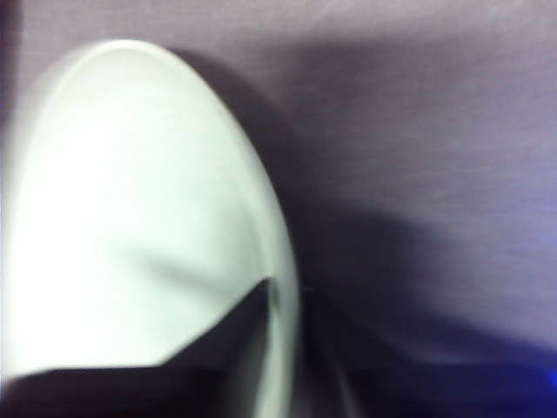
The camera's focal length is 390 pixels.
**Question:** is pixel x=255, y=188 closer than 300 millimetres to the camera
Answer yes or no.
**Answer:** Yes.

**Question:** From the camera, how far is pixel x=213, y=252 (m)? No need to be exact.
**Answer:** 0.16

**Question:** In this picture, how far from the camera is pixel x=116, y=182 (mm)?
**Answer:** 198

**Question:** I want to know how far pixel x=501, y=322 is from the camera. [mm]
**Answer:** 115

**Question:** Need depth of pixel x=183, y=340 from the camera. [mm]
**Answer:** 173

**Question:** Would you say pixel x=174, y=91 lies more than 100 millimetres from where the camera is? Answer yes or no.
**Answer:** Yes.

